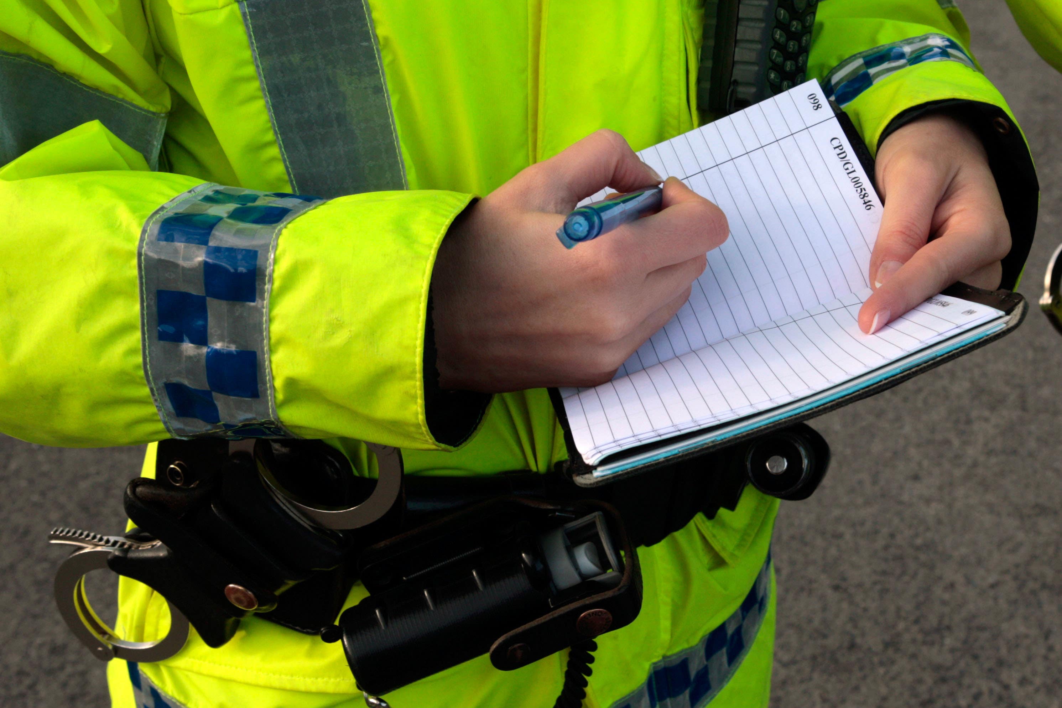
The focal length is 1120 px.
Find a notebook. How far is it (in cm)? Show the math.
Location: (769, 299)
Edges: (591, 484), (871, 162)
Apparent size = √((871 − 591)² + (484 − 162)²) = 427 px
Actual size ≈ 17.6 cm
Distance from the camera = focal length × actual size / apparent size = 1120 × 17.6 / 427 = 46.2 cm
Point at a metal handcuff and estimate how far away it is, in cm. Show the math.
Location: (178, 624)
Edges: (61, 615), (401, 478)
Apparent size = √((401 − 61)² + (615 − 478)²) = 367 px
Actual size ≈ 16.5 cm
Distance from the camera = focal length × actual size / apparent size = 1120 × 16.5 / 367 = 50.4 cm
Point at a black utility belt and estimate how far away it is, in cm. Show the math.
Location: (401, 547)
Edges: (56, 578), (821, 478)
Apparent size = √((821 − 56)² + (578 − 478)²) = 772 px
Actual size ≈ 32.9 cm
Distance from the camera = focal length × actual size / apparent size = 1120 × 32.9 / 772 = 47.7 cm
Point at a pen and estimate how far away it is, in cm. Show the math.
Location: (608, 215)
Edges: (557, 237), (663, 192)
Apparent size = √((663 − 557)² + (237 − 192)²) = 115 px
Actual size ≈ 4.2 cm
Distance from the camera = focal length × actual size / apparent size = 1120 × 4.2 / 115 = 40.9 cm
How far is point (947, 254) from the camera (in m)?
0.445
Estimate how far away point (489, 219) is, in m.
0.435
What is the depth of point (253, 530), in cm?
46.9
